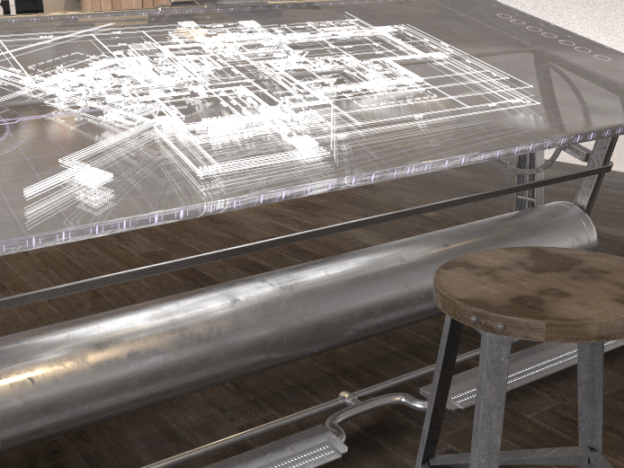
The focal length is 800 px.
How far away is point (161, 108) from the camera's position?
1.48 meters

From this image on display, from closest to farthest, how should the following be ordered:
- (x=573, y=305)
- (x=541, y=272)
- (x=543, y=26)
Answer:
1. (x=573, y=305)
2. (x=541, y=272)
3. (x=543, y=26)

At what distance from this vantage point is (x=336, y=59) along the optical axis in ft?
6.07

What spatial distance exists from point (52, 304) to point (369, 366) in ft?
3.64

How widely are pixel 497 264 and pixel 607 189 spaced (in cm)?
282

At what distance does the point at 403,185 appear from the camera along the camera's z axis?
4.04 m

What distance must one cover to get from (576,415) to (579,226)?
1.69 ft

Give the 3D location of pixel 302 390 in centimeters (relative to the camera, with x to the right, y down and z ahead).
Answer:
(-2, 38, 195)

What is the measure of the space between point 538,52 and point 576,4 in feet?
14.0

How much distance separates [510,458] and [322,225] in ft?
6.80

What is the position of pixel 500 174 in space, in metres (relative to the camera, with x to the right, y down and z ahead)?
(0.97, -0.31, 4.20)

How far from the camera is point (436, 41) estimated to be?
2080 mm

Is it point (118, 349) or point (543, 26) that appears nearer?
point (118, 349)

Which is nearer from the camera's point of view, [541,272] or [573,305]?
[573,305]

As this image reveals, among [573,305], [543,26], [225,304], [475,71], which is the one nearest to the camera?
[573,305]

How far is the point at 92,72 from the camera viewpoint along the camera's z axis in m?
1.58

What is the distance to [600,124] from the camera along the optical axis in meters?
1.73

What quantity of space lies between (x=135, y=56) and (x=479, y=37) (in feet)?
3.19

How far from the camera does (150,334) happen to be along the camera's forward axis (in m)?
1.46

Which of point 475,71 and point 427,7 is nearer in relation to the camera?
point 475,71

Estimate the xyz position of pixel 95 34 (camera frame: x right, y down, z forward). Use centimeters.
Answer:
(-49, -45, 177)

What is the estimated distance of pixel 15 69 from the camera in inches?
60.5

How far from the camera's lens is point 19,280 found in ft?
9.18
